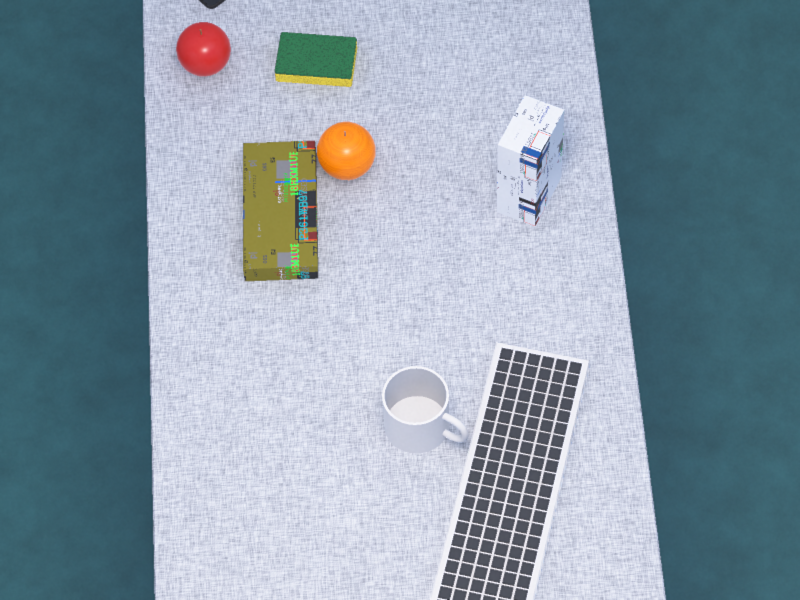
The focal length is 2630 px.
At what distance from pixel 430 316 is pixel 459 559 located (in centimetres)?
37.6

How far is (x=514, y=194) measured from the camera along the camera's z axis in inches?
142.57

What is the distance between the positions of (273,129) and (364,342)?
378mm

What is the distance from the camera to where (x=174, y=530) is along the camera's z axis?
344.3 cm

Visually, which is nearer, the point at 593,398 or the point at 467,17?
the point at 593,398

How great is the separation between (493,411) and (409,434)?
128 mm

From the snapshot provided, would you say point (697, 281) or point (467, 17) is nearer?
point (467, 17)

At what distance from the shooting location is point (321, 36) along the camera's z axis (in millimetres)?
3813

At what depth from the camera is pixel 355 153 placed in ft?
12.000

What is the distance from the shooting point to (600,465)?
347.5 cm

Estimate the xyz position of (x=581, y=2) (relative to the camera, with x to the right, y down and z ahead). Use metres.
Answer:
(0.267, -0.438, 3.865)

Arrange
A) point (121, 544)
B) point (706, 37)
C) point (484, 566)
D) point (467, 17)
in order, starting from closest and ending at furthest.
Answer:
point (484, 566) < point (467, 17) < point (121, 544) < point (706, 37)

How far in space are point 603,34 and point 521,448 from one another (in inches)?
60.84

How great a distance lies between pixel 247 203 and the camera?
3659 mm

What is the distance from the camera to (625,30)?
15.890ft

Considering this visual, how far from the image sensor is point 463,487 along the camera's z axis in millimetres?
3448

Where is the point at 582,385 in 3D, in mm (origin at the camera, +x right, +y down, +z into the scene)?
(245, 115, 3521)
